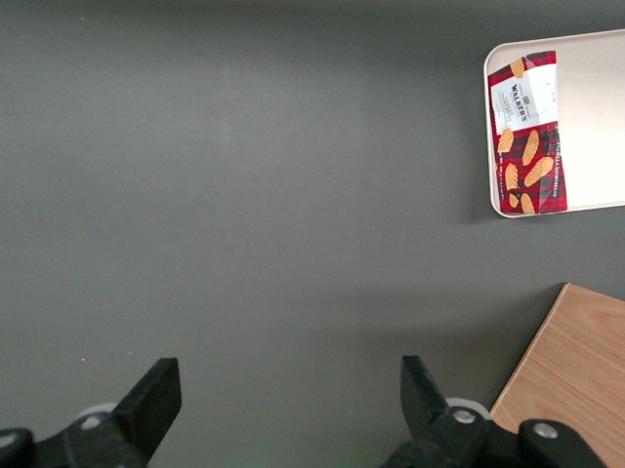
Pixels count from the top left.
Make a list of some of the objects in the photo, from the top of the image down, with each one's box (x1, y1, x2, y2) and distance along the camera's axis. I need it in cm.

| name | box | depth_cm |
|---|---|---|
| white tray | [483, 29, 625, 217] | 58.0 |
| red plaid snack packet | [488, 51, 567, 214] | 51.1 |
| brown wooden board | [491, 284, 625, 467] | 53.4 |

